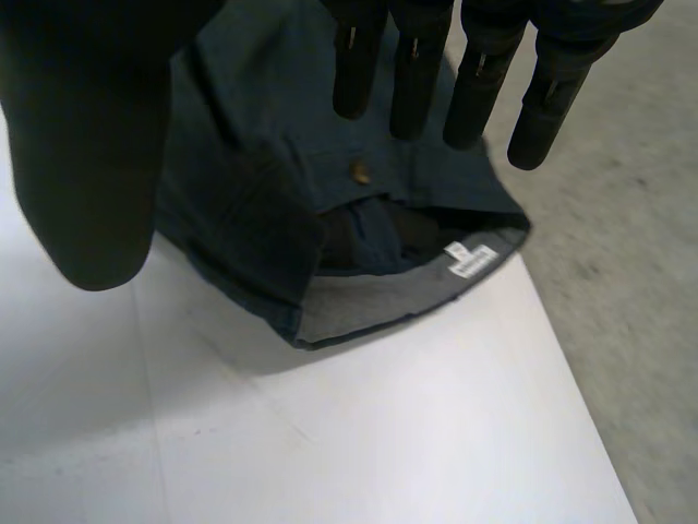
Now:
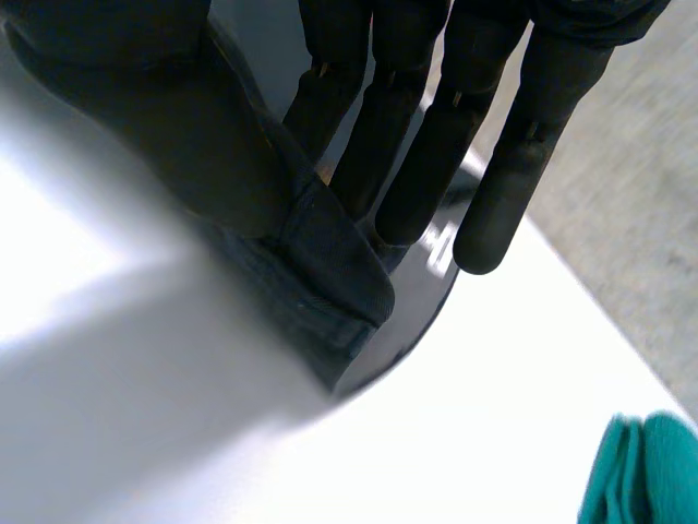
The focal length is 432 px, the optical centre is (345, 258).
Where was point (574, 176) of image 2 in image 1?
[612, 299]
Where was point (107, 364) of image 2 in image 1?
[29, 343]
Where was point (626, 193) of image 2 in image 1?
[663, 335]
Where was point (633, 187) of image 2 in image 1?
[672, 331]
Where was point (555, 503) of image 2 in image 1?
out of view
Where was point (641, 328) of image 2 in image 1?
[646, 485]
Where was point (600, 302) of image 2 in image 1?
[606, 441]
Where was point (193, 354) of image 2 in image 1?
[124, 361]
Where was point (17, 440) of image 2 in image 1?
out of view
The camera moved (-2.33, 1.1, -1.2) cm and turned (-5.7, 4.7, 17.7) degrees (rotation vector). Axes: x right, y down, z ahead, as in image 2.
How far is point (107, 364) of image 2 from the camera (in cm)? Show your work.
Match in image 1: (29, 343)
Lens distortion: small
Without the rotation = (29, 343) rotated by (5.7, -4.7, -17.7) degrees = (18, 404)
Disparity in x = 18 - 107 = -89 px
Pixels from centre = 18 - 345 = -327 px
Depth = (focal length * move right - pixels from centre * move ahead) / disparity = (432 * (-2.33) - (-327) * (-1.2)) / (-89) = (-1006.56 - 392.4) / (-89) = -1398.96 / (-89) = 15.7 cm
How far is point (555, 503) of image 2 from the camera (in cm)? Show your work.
Match in image 1: out of view, so can't triangulate
Depth ~ 26.7 cm
